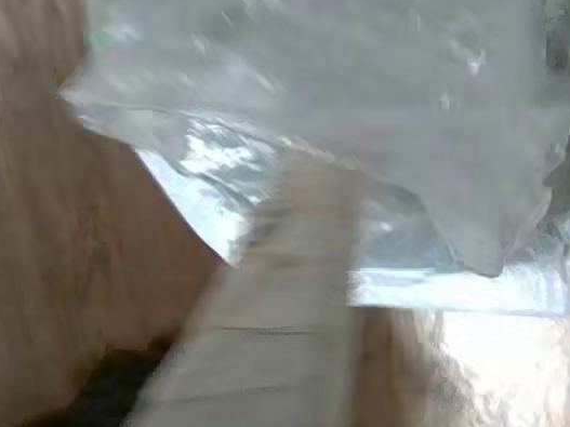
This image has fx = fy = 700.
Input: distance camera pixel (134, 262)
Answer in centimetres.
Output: 64.6 centimeters
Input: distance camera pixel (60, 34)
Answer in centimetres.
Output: 56.9 centimeters
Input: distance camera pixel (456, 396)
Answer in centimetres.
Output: 63.5 centimeters
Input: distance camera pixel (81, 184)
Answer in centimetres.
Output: 62.4 centimeters
